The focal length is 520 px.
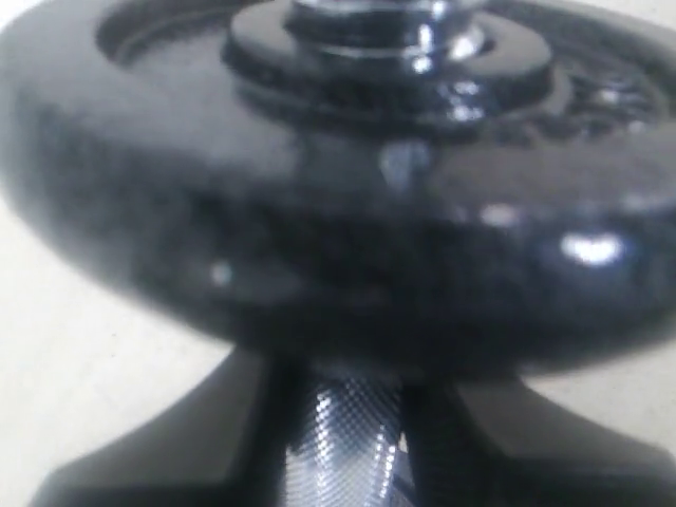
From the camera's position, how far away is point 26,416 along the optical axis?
14.91 inches

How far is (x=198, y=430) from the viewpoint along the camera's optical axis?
0.07 metres

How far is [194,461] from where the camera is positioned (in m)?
0.06

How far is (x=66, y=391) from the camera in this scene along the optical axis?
356 mm

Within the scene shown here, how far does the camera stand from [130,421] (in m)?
0.32

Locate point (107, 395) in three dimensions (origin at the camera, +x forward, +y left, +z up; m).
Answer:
(0.332, 0.144, -0.105)

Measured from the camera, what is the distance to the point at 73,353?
1.167 ft

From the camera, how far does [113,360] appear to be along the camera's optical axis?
1.088ft

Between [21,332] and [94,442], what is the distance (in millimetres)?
117

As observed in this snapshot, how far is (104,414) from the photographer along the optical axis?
33.2 cm

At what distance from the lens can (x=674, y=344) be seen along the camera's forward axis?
0.571 ft

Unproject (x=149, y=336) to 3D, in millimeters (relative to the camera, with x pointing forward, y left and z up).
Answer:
(315, 112, -65)

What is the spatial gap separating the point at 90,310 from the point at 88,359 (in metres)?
0.03

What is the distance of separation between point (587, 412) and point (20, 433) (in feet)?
1.26

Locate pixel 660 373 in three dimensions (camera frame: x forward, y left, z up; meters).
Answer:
(0.176, -0.109, -0.048)
